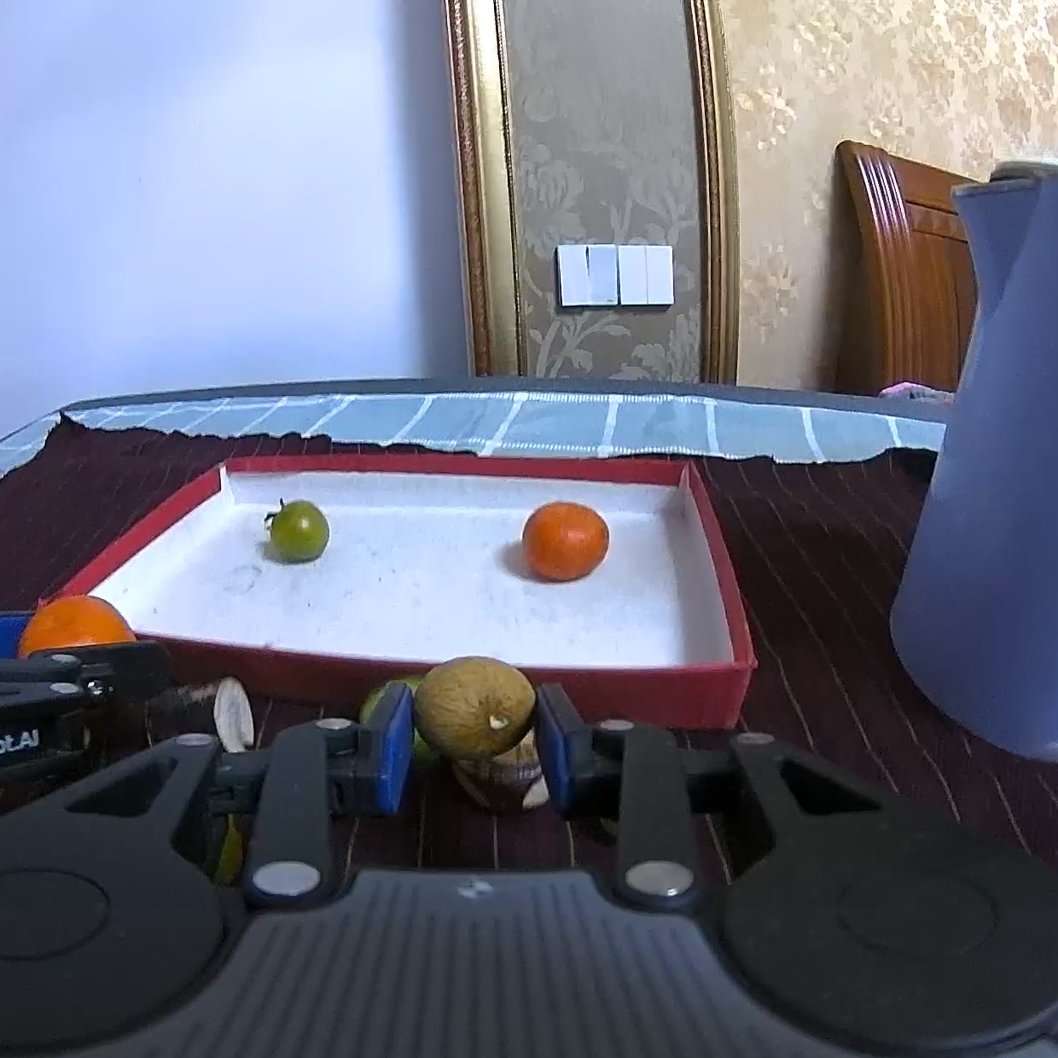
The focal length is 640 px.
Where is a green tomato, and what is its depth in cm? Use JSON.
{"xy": [299, 531], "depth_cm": 34.8}
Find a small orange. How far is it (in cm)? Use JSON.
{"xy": [566, 540], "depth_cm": 31.0}
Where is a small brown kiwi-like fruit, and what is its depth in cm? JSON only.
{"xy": [473, 705], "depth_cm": 13.2}
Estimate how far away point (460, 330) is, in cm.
98.1
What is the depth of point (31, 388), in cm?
98.1
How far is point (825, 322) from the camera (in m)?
0.94
